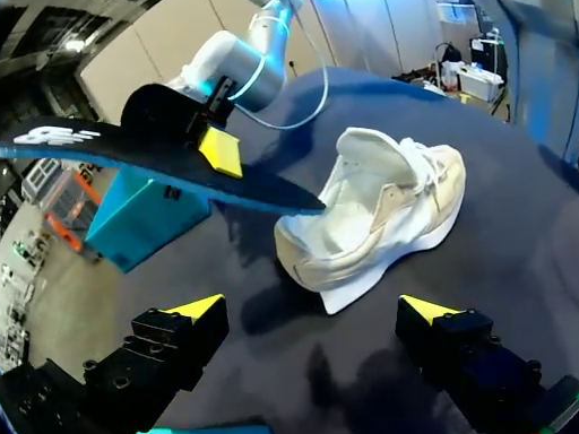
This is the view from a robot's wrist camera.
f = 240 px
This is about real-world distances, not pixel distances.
* **Euclidean the spot at pixel <420, 104>–the spot at pixel <405, 68>:** 93 in
* **excess range of the spot at pixel <405, 68> relative to the spot at pixel <330, 205>:** 72 in
* **the spot at pixel <343, 49> range from camera:** 72 in
